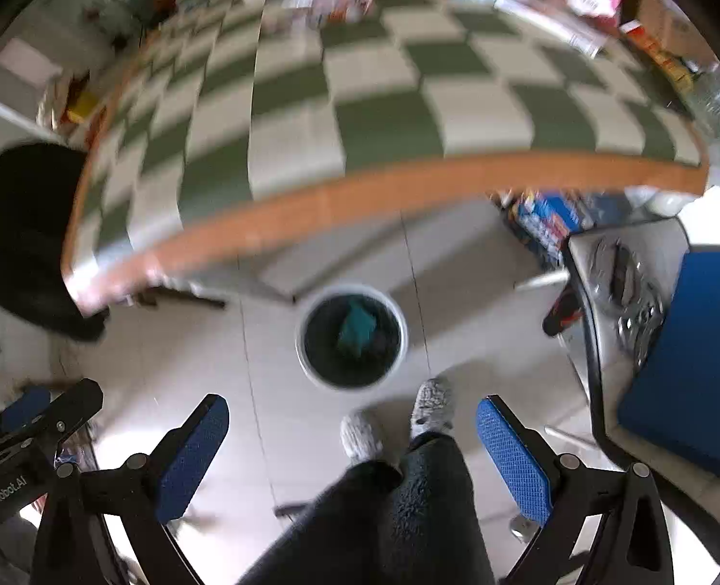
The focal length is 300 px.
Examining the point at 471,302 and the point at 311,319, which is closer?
the point at 311,319

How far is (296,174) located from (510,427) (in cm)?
20.9

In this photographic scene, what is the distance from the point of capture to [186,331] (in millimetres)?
1013

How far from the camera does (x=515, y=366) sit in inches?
31.52

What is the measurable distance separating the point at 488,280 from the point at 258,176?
802mm

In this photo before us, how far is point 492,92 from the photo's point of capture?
0.632 feet

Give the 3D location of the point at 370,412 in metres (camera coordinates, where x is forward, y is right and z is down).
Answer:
(0.851, 0.034, 0.363)

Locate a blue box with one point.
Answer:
(687, 356)

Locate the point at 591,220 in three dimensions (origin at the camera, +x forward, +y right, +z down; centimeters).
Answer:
(54.9, 56.2, -18.5)

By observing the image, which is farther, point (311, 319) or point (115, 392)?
point (115, 392)

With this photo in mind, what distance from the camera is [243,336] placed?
3.161 ft

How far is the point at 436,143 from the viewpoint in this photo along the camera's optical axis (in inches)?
7.77

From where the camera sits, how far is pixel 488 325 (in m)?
0.837

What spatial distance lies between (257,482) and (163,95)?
3.707ft

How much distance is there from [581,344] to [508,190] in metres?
0.832

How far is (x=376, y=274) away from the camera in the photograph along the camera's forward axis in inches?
36.24

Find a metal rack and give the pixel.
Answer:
(630, 284)

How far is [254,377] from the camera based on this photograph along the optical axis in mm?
933

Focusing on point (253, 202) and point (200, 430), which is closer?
point (200, 430)
